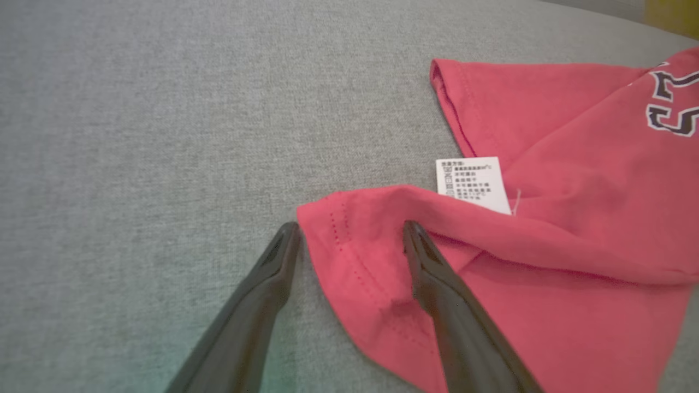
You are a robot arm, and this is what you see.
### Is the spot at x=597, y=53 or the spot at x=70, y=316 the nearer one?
The spot at x=70, y=316.

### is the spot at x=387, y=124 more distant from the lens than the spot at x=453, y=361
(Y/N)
Y.

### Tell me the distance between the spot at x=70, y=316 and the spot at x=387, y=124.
5.5 in.

